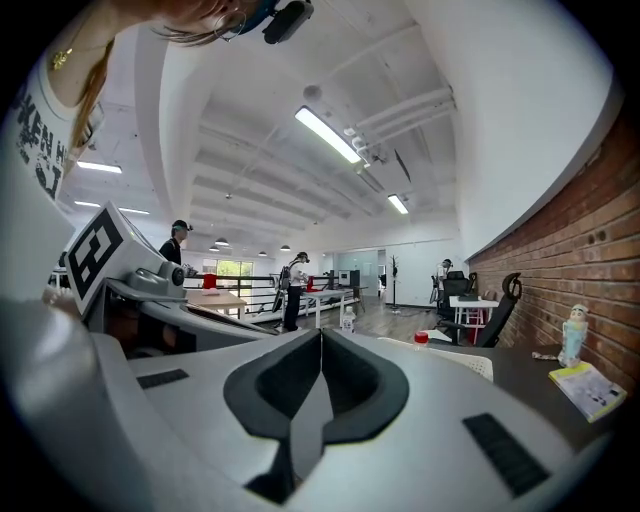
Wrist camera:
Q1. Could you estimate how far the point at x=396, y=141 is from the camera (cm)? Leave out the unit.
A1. 205.4

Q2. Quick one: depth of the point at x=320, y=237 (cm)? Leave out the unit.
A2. 678.6

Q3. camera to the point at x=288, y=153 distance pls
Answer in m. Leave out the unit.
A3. 2.697

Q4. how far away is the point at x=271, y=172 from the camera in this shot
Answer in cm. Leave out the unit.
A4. 351.5

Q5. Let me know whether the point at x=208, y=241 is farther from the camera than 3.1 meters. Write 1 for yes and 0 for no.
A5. 1

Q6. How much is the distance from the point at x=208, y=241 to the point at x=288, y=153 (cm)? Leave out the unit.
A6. 503.4

